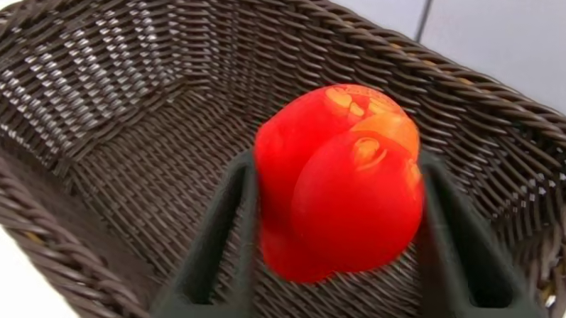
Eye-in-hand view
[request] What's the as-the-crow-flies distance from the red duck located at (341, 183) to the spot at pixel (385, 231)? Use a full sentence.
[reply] Going straight from the red duck located at (341, 183) to the spot at pixel (385, 231) covers 1.4 cm.
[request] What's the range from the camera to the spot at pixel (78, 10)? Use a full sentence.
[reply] The range from the camera to the spot at pixel (78, 10) is 28.0 cm.
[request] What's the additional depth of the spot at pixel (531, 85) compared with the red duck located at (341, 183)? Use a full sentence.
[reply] Taking the red duck located at (341, 183) as the reference, the spot at pixel (531, 85) is farther away by 12.0 cm.
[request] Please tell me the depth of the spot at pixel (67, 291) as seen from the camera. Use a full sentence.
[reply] Measured from the camera, the spot at pixel (67, 291) is 15.2 cm away.
